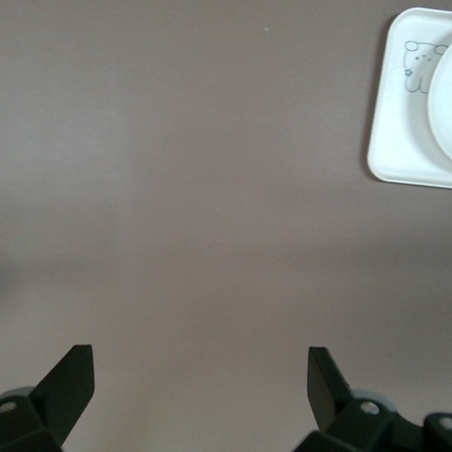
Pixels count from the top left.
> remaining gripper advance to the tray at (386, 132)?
34.8 centimetres.
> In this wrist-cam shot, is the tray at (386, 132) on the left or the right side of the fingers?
Right.
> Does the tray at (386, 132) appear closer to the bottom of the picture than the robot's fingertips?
No.
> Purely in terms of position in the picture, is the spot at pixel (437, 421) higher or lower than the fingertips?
Lower.
